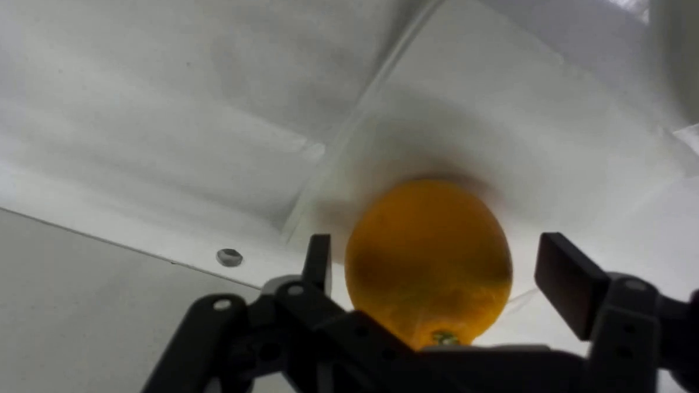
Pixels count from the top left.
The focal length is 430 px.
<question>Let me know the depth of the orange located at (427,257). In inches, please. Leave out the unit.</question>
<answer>5.6</answer>
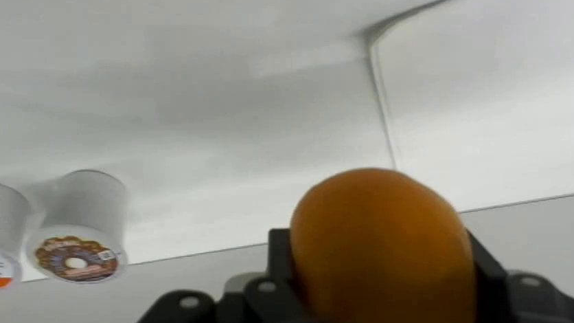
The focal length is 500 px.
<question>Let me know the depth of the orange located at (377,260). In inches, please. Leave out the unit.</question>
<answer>5.2</answer>
